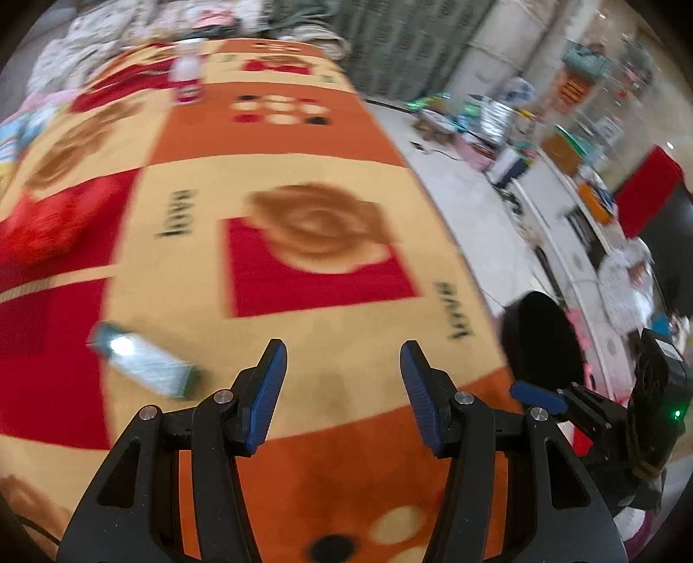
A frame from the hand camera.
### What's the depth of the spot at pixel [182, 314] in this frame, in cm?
Around 15.9 centimeters.

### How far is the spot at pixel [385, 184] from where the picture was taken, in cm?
Around 29.3 centimeters.

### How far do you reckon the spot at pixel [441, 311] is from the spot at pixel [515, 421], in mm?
Around 161 millimeters.

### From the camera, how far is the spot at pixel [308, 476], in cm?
Around 13.2 centimeters.

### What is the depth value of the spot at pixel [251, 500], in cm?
Around 11.4 centimeters.

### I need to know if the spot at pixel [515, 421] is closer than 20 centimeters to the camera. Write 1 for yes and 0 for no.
1

